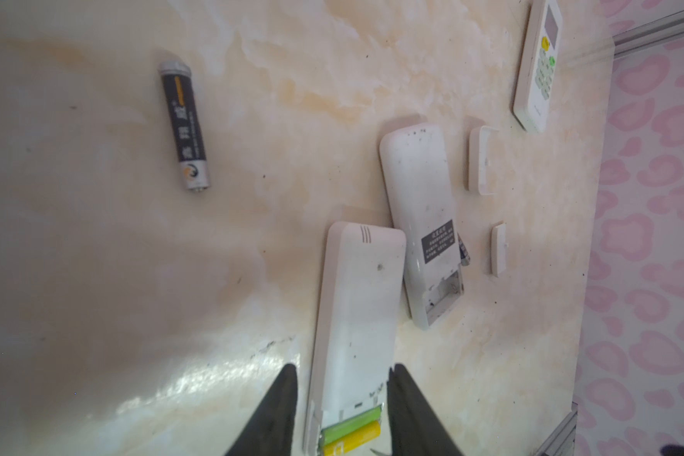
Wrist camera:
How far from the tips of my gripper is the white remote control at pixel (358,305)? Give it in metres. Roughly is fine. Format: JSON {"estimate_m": 0.05}
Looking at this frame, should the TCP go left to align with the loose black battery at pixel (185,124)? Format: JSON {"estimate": true}
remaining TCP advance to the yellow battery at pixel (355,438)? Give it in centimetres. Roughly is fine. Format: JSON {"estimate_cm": 2}
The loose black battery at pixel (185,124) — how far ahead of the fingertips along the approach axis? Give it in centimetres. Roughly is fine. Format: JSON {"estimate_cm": 4}
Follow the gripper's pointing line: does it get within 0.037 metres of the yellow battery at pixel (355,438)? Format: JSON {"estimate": false}
